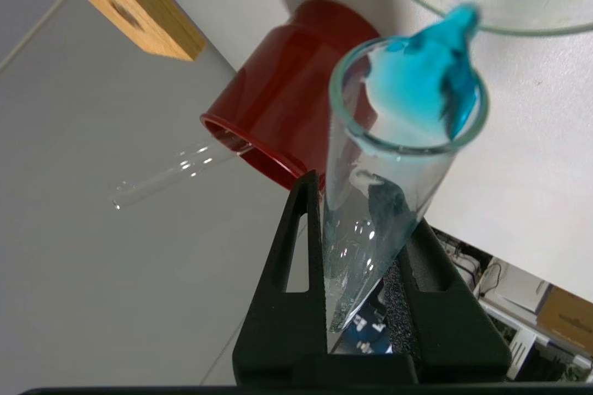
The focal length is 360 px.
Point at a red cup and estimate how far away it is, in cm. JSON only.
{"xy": [269, 107], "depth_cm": 17.1}
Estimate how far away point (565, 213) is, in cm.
23.8
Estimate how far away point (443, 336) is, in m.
0.07
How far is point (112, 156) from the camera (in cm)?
33.2
